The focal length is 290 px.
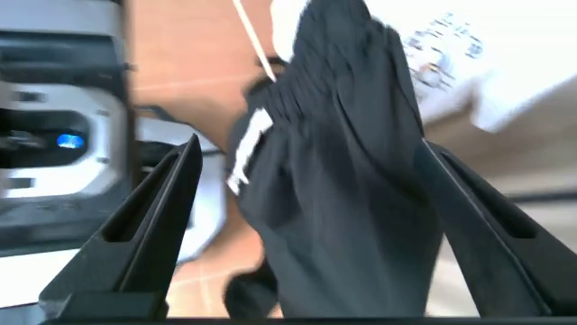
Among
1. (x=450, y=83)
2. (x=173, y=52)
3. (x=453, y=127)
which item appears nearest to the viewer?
(x=450, y=83)

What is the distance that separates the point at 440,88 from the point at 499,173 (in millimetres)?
334

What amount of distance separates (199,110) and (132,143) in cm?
90.2

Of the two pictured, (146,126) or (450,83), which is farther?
(146,126)

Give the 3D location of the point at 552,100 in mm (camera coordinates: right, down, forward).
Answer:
(524, -123, 557)

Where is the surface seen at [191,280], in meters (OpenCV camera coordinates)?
(-0.377, 0.473, 1.166)

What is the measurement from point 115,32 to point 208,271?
1.019 metres

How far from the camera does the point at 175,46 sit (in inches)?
50.86

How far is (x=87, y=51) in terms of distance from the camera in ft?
1.244

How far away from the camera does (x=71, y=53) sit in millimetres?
375

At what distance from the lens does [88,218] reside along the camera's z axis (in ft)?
1.155

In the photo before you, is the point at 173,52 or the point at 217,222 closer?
the point at 217,222

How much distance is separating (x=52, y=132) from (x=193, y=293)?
38.88 inches

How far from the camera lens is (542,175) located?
24.63 inches

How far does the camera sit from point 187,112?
49.40 inches

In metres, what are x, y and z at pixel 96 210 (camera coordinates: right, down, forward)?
(-0.233, 0.059, 0.356)

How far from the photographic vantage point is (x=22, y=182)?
1.083 ft

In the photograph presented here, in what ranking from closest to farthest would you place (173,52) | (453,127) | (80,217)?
(80,217), (453,127), (173,52)

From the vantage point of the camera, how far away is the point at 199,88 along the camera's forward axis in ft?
4.196

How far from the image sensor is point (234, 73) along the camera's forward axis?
51.76 inches

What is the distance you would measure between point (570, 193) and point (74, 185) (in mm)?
873

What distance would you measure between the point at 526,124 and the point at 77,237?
2.778 feet
